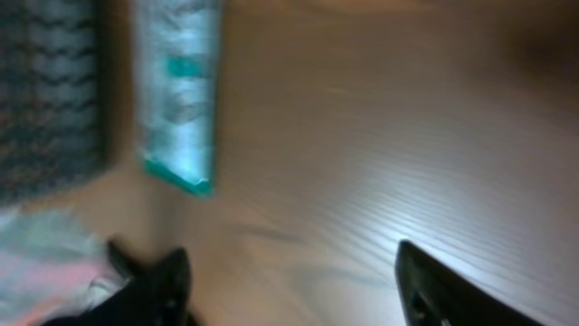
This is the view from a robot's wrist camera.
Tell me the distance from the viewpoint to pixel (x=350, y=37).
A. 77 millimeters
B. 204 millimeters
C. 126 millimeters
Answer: B. 204 millimeters
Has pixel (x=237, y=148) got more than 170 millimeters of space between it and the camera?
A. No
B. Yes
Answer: B. Yes
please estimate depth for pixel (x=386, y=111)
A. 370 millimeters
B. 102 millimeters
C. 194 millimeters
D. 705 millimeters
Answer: C. 194 millimeters
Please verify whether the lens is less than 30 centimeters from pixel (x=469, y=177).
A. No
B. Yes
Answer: B. Yes
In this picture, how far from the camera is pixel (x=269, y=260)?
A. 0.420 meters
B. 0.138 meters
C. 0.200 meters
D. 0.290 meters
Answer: D. 0.290 meters
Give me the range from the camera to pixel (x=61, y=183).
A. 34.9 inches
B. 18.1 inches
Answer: B. 18.1 inches
